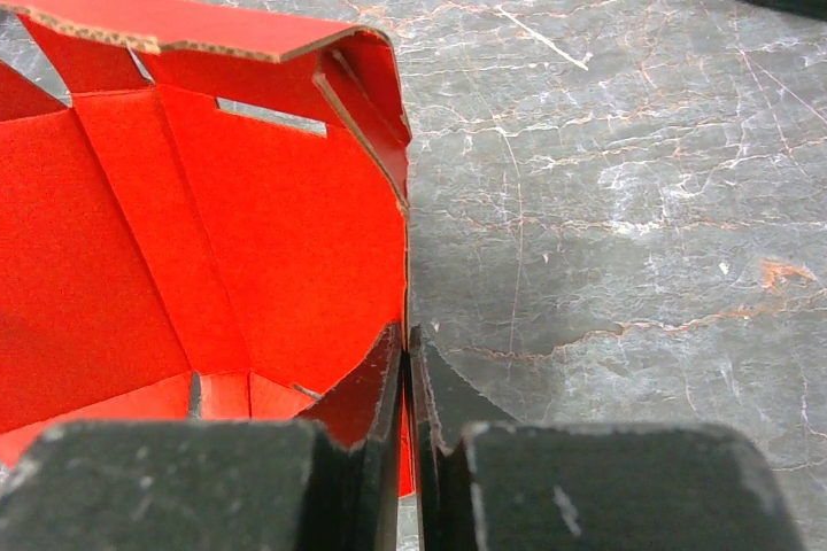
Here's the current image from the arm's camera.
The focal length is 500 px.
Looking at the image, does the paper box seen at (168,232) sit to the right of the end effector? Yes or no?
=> no
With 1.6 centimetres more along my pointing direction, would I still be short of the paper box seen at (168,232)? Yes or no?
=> yes
